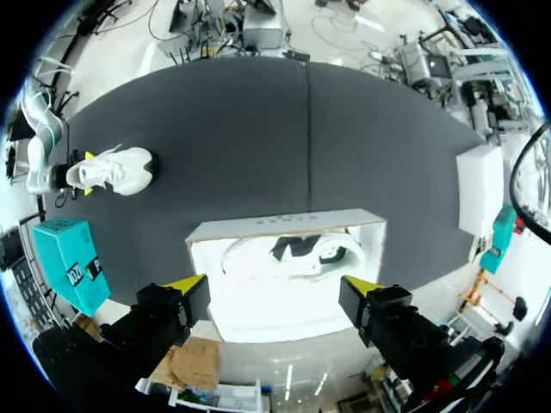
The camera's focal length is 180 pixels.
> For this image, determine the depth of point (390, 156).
383 mm
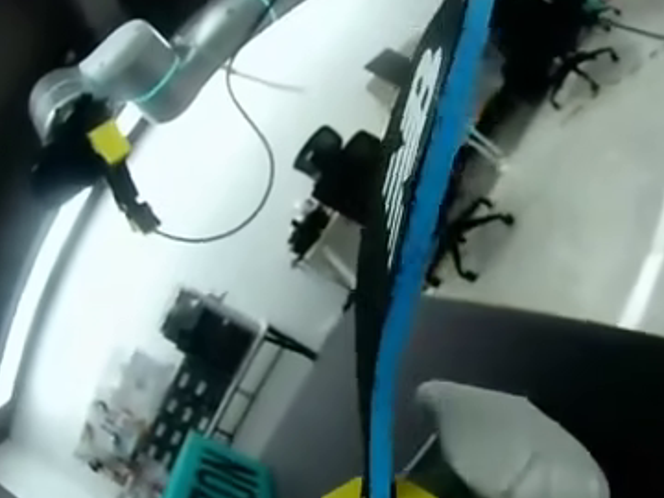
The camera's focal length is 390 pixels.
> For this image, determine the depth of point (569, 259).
1367 mm
